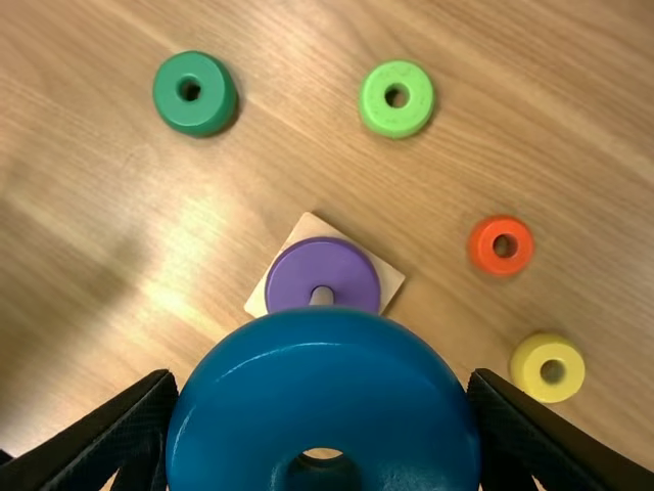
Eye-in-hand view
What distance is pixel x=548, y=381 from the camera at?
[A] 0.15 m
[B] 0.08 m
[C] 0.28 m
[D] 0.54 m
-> [C]
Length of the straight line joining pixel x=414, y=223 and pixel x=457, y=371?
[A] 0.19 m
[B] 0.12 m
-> [B]
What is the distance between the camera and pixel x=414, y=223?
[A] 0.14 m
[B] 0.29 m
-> [B]
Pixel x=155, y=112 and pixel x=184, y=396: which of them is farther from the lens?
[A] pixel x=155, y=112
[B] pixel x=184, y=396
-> [A]
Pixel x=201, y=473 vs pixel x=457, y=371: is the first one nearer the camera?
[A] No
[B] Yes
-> [B]
